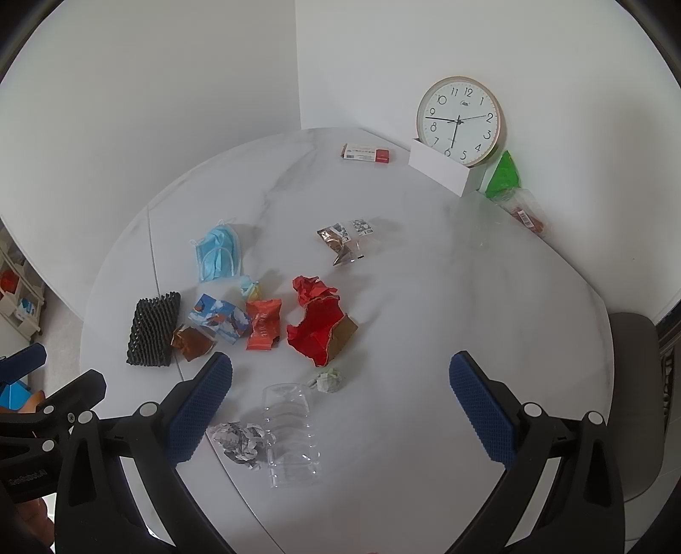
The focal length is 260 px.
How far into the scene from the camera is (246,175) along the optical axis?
665mm

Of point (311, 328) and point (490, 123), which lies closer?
point (311, 328)

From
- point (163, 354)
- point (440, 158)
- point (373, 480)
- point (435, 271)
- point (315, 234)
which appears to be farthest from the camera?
point (440, 158)

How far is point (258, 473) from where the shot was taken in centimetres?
24.9

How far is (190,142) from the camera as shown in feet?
3.050

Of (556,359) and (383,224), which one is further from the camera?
(383,224)

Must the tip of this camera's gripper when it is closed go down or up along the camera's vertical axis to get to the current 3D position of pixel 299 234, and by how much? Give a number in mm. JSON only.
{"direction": "up", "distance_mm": 126}

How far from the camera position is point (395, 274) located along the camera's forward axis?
1.461ft

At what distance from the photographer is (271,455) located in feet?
0.873

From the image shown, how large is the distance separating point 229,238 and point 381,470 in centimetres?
45.6

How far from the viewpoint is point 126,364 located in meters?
0.321

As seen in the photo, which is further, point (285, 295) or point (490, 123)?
point (490, 123)

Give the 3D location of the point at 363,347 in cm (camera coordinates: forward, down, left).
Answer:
(36.2, 9.5, -3.3)

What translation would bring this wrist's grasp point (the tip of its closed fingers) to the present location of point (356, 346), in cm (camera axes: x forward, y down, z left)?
(23.4, 5.6, -2.2)

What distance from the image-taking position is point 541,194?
18.89 inches

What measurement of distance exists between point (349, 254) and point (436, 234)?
20.3 centimetres

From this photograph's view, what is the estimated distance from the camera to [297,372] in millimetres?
339

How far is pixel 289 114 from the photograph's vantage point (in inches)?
45.09

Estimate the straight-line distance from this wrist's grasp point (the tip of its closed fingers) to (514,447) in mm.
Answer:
92

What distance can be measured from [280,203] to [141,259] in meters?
0.355

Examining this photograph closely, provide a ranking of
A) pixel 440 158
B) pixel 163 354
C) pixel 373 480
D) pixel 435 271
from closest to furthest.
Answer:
1. pixel 373 480
2. pixel 163 354
3. pixel 435 271
4. pixel 440 158

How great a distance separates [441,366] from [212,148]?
1.255 m

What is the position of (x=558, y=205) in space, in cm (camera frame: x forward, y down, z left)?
(45.1, -18.1, -52.8)

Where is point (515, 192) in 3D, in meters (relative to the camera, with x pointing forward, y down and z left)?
(0.532, -0.223, -0.446)

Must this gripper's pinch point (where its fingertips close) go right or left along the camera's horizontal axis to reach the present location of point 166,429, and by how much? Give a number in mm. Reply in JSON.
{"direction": "left", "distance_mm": 55}

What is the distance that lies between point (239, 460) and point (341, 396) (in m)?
0.155
